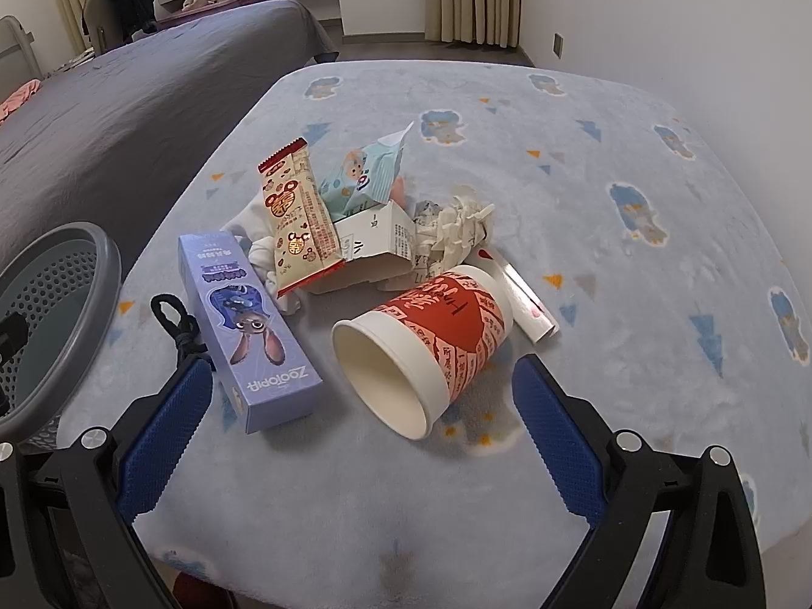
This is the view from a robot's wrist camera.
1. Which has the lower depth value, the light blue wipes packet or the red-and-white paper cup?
The red-and-white paper cup is the nearer one.
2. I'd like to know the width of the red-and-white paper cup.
The red-and-white paper cup: about 58 mm.
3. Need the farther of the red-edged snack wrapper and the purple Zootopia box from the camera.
That would be the red-edged snack wrapper.
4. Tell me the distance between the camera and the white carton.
Around 217 mm.
